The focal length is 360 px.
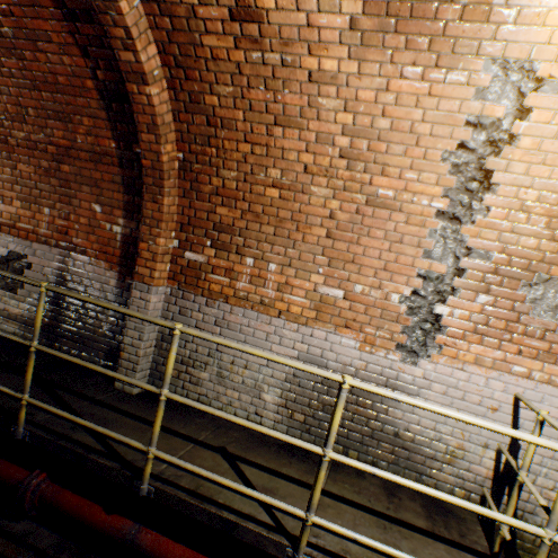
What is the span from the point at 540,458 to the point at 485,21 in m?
3.47

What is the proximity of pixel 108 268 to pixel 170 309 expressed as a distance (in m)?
0.98

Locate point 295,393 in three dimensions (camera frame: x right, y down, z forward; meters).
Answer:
(0.18, 1.25, 3.76)

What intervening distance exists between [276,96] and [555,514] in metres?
3.54

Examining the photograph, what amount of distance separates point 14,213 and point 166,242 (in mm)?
2415

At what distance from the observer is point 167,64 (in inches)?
136

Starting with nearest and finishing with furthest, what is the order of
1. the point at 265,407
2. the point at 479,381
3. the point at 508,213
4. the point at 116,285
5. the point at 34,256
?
the point at 508,213, the point at 479,381, the point at 265,407, the point at 116,285, the point at 34,256

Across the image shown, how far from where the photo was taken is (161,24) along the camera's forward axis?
320 centimetres

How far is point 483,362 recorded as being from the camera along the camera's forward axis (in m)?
3.22

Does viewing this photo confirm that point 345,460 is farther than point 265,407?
No

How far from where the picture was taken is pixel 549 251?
2.97 metres

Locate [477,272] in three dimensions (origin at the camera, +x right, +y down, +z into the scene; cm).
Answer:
(179, -5, 320)

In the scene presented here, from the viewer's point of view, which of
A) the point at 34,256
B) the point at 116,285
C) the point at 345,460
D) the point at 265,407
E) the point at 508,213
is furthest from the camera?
the point at 34,256

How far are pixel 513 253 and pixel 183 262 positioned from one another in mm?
3299

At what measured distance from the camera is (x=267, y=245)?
384 centimetres

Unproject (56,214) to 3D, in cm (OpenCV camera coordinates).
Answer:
(-277, -77, 472)

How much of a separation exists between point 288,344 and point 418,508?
1.96m

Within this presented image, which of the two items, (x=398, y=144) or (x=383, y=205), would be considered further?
(x=383, y=205)

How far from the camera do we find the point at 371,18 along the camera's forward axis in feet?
8.47

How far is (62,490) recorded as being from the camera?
2983 millimetres

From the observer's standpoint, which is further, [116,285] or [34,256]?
[34,256]

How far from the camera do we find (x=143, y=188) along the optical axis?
425cm

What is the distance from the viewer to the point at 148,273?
407 cm
